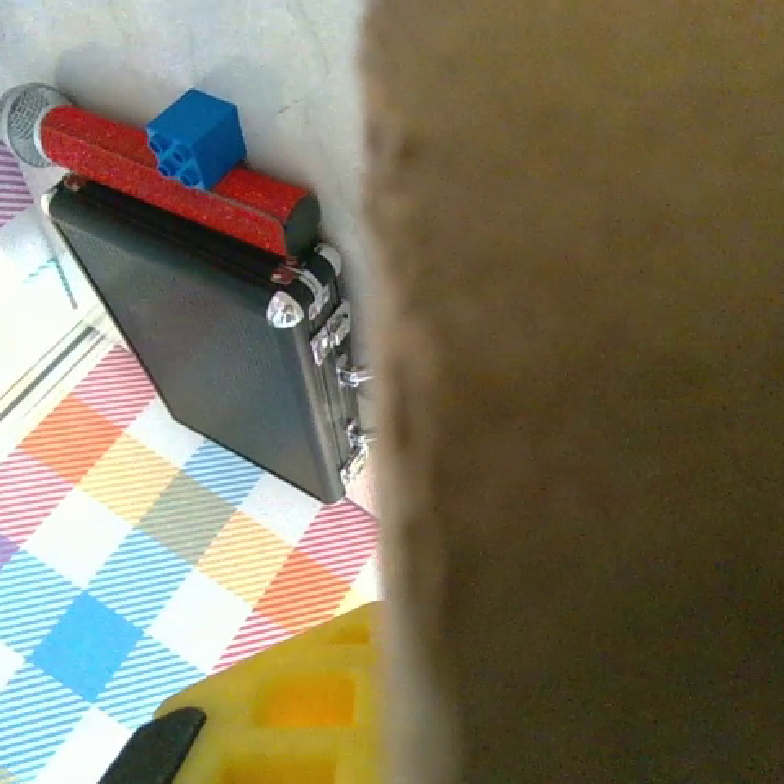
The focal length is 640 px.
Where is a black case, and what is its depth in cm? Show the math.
Pixel: (236, 330)
Opposite edges: (56, 226), (353, 391)
Size in the image = √((353 - 56)² + (391 - 226)²) = 340 px
Real size ≈ 23.2 cm
Distance from the camera = focal length × real size / size in the image = 640 × 23.2 / 340 = 43.7 cm
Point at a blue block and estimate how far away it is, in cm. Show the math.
Pixel: (196, 142)
Opposite edges: (160, 172), (236, 109)
Size in the image = √((236 - 160)² + (172 - 109)²) = 99 px
Real size ≈ 5.3 cm
Distance from the camera = focal length × real size / size in the image = 640 × 5.3 / 99 = 34.3 cm
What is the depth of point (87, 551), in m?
0.75
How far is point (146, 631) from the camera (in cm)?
73.1
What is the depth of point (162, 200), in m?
0.38
